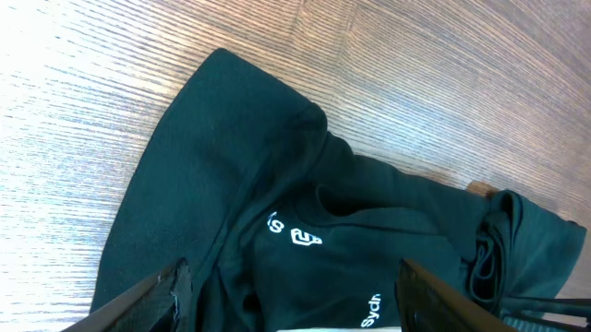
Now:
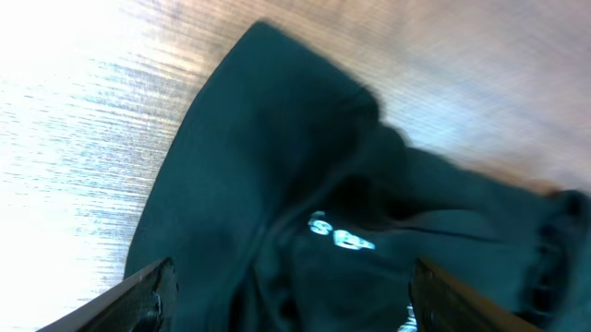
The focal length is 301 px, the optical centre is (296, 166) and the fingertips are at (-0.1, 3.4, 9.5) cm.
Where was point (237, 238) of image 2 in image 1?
[203, 239]
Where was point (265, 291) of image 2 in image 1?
[229, 288]
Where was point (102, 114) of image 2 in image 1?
[77, 131]
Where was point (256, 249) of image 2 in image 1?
[219, 249]
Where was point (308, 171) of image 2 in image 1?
[265, 178]
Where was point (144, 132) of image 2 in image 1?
[116, 146]
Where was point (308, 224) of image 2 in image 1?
[267, 224]
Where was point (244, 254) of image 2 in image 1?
[209, 254]
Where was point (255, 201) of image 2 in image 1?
[218, 206]
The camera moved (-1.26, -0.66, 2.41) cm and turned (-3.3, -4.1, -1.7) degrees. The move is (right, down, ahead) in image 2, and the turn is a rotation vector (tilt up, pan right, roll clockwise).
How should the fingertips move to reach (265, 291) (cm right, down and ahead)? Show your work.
In image 1: (229, 288)
Lens distortion: small
Without the rotation = (229, 288) rotated by (3.3, 4.1, 1.7) degrees = (249, 265)
Parallax in y = 265 - 291 = -26 px
Pixels from centre = 265 - 166 = 99 px
Depth = (focal length × move down - pixels from centre × move ahead) / parallax = (301 × (-0.66) - 99 × 2.41) / (-26) = (-198.66 - 238.59) / (-26) = -437.25 / (-26) = 16.8 cm
Right of the camera = (x - centre x) × depth / focal length = (265 - 296) × 16.8 / 301 = -1.7 cm
Down from the camera = (y - centre y) × depth / focal length = (291 - 166) × 16.8 / 301 = 7.0 cm
From the fingertips = (right, down, depth) - fingertips = (-1.7, 7.0, 16.8) - (-0.1, 3.4, 9.5) = (-1.6, 3.6, 7.3) cm
Is that point where the fingertips would close? no
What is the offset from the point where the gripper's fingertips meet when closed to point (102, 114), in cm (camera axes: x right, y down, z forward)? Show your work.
In image 1: (77, 131)
Lens distortion: small
Without the rotation = (77, 131) rotated by (3.3, 4.1, 1.7) degrees = (108, 109)
Parallax in x = 108 - 102 = 6 px, too small to triangulate
Estimated depth ≈ 13.5 cm
Right of the camera = (x - centre x) × depth / focal length = (102 - 296) × 13.5 / 301 = -8.7 cm
Down from the camera = (y - centre y) × depth / focal length = (114 - 166) × 13.5 / 301 = -2.3 cm
From the fingertips = (right, down, depth) - fingertips = (-8.7, -2.3, 13.5) - (-0.1, 3.4, 9.5) = (-8.6, -5.7, 4.0) cm
Is that point where the fingertips would close? no
